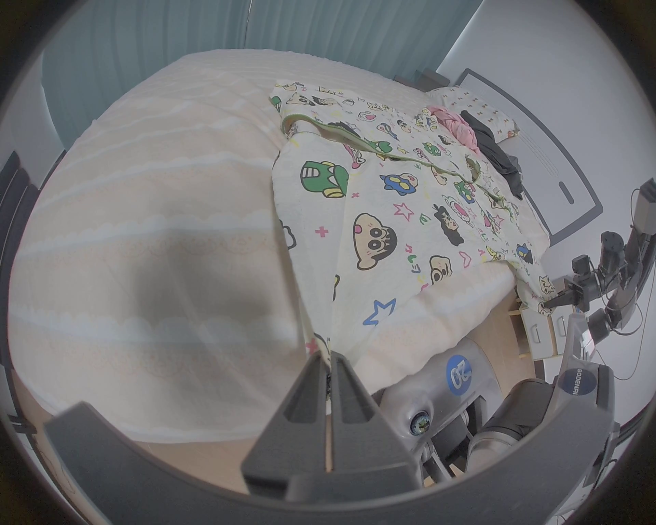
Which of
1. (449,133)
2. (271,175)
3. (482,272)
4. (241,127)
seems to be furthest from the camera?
(449,133)

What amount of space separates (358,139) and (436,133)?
1.200 ft

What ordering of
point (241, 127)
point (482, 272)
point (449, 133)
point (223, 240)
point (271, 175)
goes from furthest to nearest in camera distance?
point (449, 133)
point (482, 272)
point (241, 127)
point (271, 175)
point (223, 240)

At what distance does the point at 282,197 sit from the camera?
119 mm

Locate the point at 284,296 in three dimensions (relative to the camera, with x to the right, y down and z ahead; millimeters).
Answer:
(-27, 20, 106)

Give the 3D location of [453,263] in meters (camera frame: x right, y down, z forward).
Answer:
(0.130, 0.000, 0.160)

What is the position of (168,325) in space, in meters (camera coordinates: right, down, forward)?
(-0.092, 0.036, 0.078)

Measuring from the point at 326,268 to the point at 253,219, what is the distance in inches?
2.45

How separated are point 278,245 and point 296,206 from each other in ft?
0.098

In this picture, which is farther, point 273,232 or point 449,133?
point 449,133

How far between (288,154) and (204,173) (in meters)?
0.075

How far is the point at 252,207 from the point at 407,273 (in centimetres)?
12.8

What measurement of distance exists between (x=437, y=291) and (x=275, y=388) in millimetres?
150

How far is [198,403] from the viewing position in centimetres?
7.3

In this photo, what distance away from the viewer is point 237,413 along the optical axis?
0.264 feet

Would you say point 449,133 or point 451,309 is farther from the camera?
point 449,133

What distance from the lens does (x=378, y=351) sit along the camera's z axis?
117 millimetres

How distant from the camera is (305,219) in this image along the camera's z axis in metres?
0.116

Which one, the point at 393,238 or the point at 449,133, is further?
the point at 449,133

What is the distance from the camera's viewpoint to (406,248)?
14.6 centimetres

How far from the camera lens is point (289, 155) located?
0.132 meters

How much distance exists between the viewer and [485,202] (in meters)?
0.270

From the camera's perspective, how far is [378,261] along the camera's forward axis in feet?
0.431
